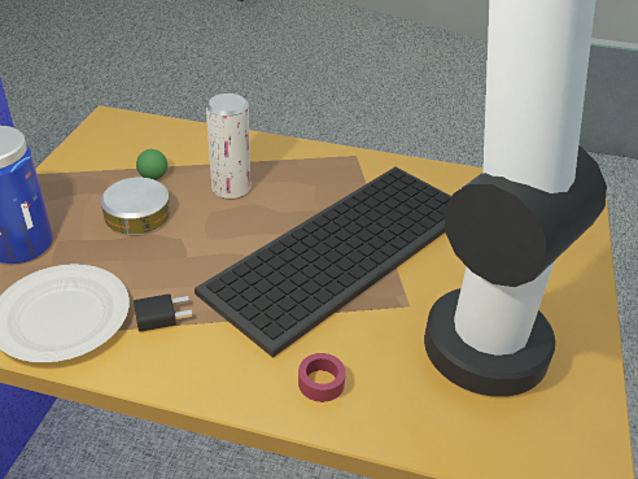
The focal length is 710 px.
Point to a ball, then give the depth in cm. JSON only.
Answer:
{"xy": [152, 164], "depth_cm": 94.4}

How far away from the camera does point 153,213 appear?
868 millimetres

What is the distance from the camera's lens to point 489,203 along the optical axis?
595mm

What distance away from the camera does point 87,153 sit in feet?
3.339

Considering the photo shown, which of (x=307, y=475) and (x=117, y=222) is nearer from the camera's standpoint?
(x=117, y=222)

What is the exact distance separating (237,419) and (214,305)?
0.483 ft

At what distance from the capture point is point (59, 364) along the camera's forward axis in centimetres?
71.9

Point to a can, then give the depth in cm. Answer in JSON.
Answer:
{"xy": [135, 205], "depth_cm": 87.0}

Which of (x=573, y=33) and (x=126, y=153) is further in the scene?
(x=126, y=153)

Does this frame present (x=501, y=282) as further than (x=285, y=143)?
No

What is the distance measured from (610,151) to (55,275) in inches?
81.20

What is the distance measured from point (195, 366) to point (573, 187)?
15.84 inches

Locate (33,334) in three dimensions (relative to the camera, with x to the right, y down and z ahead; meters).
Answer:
(-0.305, 0.101, 0.743)

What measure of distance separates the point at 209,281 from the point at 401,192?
0.294 metres

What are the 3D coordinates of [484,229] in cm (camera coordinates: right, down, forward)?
(14.1, -0.9, 61.2)

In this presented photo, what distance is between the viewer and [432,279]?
2.760 ft

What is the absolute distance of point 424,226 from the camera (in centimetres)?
89.2

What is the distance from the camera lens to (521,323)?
2.243 feet

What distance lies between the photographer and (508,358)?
2.316ft
